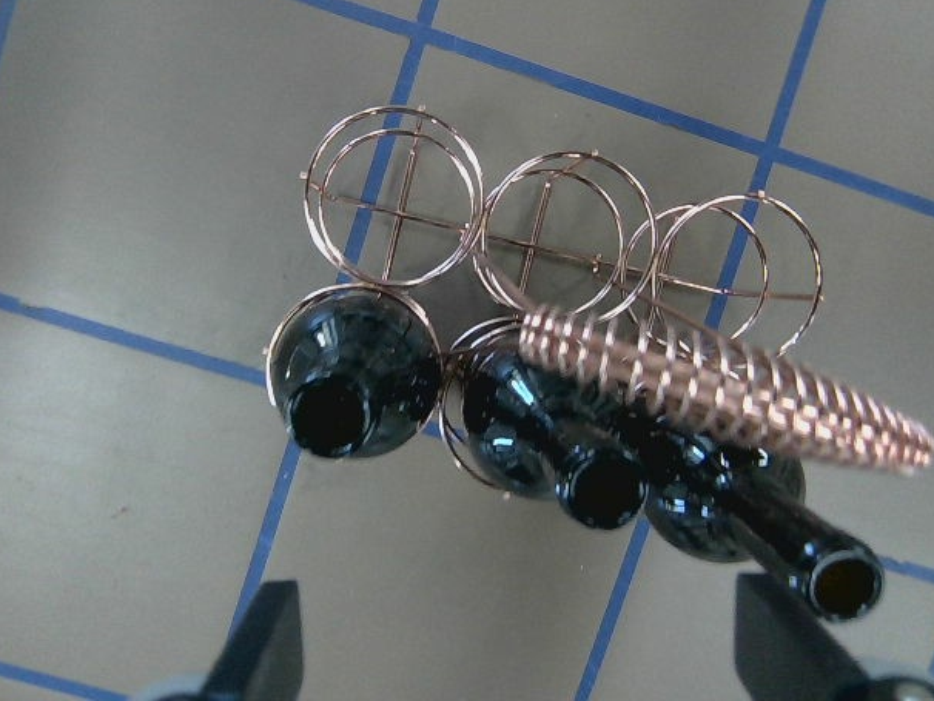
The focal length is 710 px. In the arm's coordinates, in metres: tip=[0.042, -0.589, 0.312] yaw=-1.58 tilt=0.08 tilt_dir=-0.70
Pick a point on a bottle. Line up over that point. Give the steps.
Bottle: at (369, 407)
Where the gripper would land: (471, 456)
Offset right in the image ≈ -0.037 m
Offset up in the image ≈ 0.035 m
Image right, in the arm's axes = (cos(yaw), sin(yaw)) = (cos(-1.58), sin(-1.58)) = (-0.009, -1.000)
Image up, in the arm's axes = (-sin(yaw), cos(yaw)) = (1.000, -0.009)
Move = offset right · image right + offset up · image up = -0.037 · (-0.009, -1.000) + 0.035 · (1.000, -0.009) = (0.035, 0.037) m
New position = tip + move = (0.042, -0.589) + (0.035, 0.037) = (0.077, -0.552) m
Length of the move = √(0.035² + 0.037²) = 0.051 m
Lined up to begin with (within 0.02 m)? 0.051 ≥ 0.02, so no
